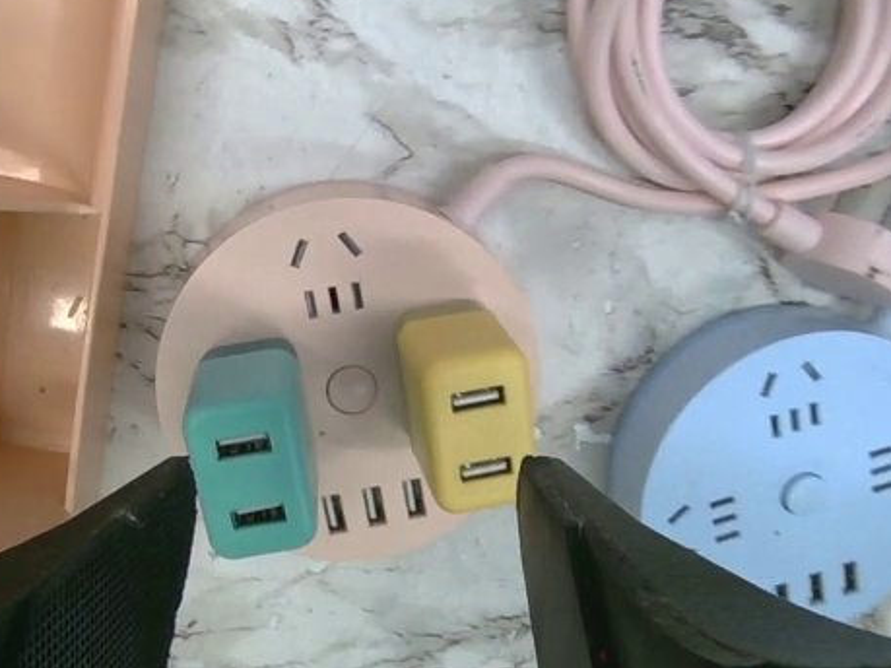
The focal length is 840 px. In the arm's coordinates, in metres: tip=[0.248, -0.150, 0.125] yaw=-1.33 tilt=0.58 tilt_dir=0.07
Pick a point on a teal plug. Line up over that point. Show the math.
Teal plug: pixel (243, 412)
Going straight down, the gripper lands at: (333, 344)
Gap right in the picture ≈ -0.022 m
Gap up in the picture ≈ -0.003 m
Picture right, in the arm's axes = (cos(yaw), sin(yaw)) = (cos(-1.33), sin(-1.33)) = (0.238, -0.971)
Picture up, in the arm's axes = (-sin(yaw), cos(yaw)) = (0.971, 0.238)
Move = gap right * picture right + gap up * picture up = -0.022 * (0.238, -0.971) + (-0.003) * (0.971, 0.238) = (-0.008, 0.021) m
New position = tip + move = (0.248, -0.150) + (-0.008, 0.021) = (0.240, -0.129) m
Length of the move = sqrt((-0.008)^2 + 0.021^2) = 0.022 m
Lined up to begin with (within 0.02 m)? 0.022 >= 0.02, so no
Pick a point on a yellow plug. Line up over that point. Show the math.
Yellow plug: pixel (466, 383)
Going straight down, the gripper lands at: (333, 344)
Gap right in the picture ≈ 0.027 m
Gap up in the picture ≈ 0.003 m
Picture right, in the arm's axes = (cos(yaw), sin(yaw)) = (cos(-1.33), sin(-1.33)) = (0.238, -0.971)
Picture up, in the arm's axes = (-sin(yaw), cos(yaw)) = (0.971, 0.238)
Move = gap right * picture right + gap up * picture up = 0.027 * (0.238, -0.971) + 0.003 * (0.971, 0.238) = (0.009, -0.026) m
New position = tip + move = (0.248, -0.150) + (0.009, -0.026) = (0.257, -0.176) m
Length of the move = sqrt(0.009^2 + (-0.026)^2) = 0.028 m
Lined up to begin with (within 0.02 m)? 0.028 >= 0.02, so no
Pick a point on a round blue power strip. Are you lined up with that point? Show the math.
Round blue power strip: pixel (787, 461)
Going straight down, the gripper lands at: (333, 344)
Gap right in the picture ≈ 0.139 m
Gap up in the picture ≈ -0.042 m
Picture right, in the arm's axes = (cos(yaw), sin(yaw)) = (cos(-1.33), sin(-1.33)) = (0.238, -0.971)
Picture up, in the arm's axes = (-sin(yaw), cos(yaw)) = (0.971, 0.238)
Move = gap right * picture right + gap up * picture up = 0.139 * (0.238, -0.971) + (-0.042) * (0.971, 0.238) = (-0.008, -0.145) m
New position = tip + move = (0.248, -0.150) + (-0.008, -0.145) = (0.240, -0.295) m
Length of the move = sqrt((-0.008)^2 + (-0.145)^2) = 0.145 m
Lined up (within 0.02 m)? 0.145 >= 0.02, so no
